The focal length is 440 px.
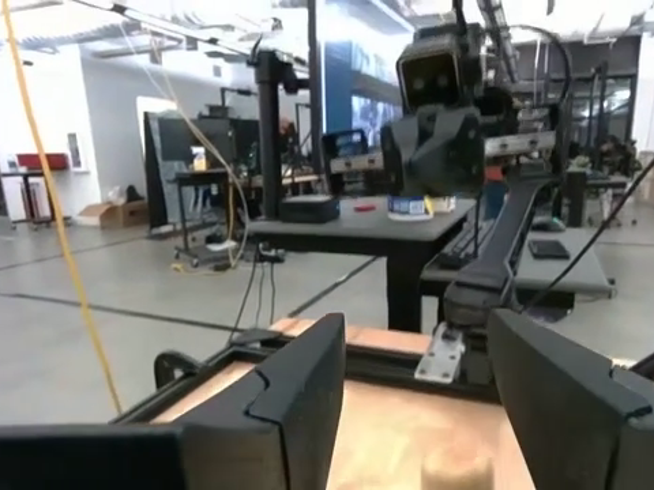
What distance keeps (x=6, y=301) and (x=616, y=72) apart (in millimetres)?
6694

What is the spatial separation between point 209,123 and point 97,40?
269.5 cm

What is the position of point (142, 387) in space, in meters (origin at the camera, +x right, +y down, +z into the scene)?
(-0.954, 0.744, 2.390)

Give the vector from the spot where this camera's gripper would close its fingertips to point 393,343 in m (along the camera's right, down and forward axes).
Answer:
(0.087, 0.141, 0.603)

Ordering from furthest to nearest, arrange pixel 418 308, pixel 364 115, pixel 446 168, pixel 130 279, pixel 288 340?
1. pixel 130 279
2. pixel 364 115
3. pixel 418 308
4. pixel 288 340
5. pixel 446 168

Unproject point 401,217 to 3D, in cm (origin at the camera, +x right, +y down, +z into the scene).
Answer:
(17.9, -6.7, 104.2)

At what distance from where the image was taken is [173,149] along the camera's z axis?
15.557 ft

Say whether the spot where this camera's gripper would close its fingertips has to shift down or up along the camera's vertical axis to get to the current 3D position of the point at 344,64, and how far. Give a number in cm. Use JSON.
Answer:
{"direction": "up", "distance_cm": 40.9}

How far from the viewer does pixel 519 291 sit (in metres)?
0.812

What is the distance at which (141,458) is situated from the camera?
0.038 metres

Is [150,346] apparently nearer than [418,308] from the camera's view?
No

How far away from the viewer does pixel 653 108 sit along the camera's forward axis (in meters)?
4.883

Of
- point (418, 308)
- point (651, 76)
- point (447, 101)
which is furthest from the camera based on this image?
point (651, 76)

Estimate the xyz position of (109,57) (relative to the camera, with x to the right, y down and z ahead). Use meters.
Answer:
(-2.881, -2.505, 6.194)

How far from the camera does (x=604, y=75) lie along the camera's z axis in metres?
4.879

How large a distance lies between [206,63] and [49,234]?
3.076 metres

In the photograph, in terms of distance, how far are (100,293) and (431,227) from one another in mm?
3741

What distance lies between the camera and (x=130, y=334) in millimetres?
3088

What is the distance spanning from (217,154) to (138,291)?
1.511 metres

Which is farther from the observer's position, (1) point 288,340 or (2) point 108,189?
(2) point 108,189

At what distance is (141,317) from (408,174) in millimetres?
3431

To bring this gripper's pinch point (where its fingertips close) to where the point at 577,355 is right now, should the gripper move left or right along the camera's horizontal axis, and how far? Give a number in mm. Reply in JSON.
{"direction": "right", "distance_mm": 23}

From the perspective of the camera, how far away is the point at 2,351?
9.469ft

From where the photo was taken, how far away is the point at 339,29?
941 mm

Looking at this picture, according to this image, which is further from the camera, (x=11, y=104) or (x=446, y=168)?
(x=11, y=104)

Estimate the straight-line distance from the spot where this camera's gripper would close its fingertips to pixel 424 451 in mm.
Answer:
410

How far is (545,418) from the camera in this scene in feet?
0.243
